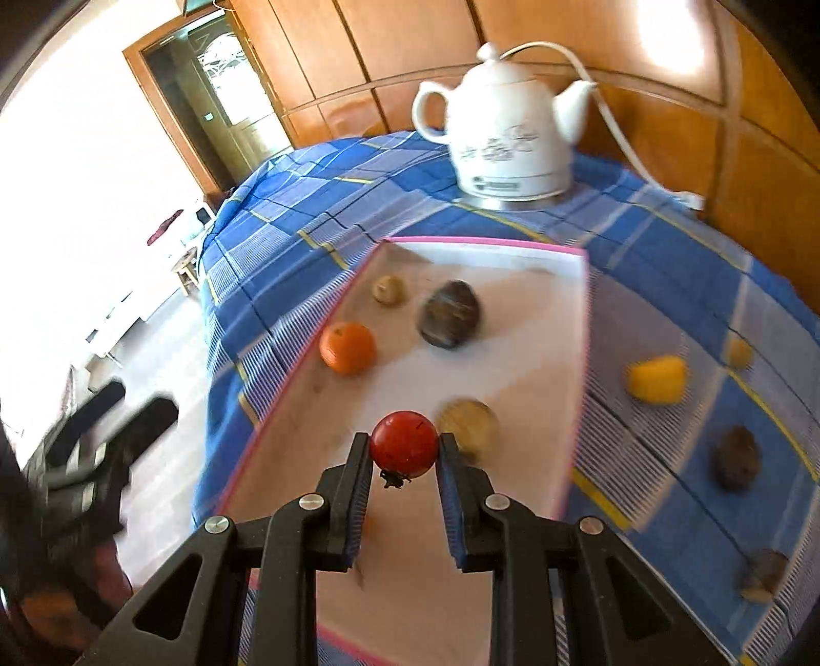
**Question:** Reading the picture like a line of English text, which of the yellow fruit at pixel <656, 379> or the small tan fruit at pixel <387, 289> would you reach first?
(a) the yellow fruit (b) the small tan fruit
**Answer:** b

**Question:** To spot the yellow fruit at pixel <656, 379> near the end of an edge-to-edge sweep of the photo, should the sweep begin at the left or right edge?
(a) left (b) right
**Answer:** a

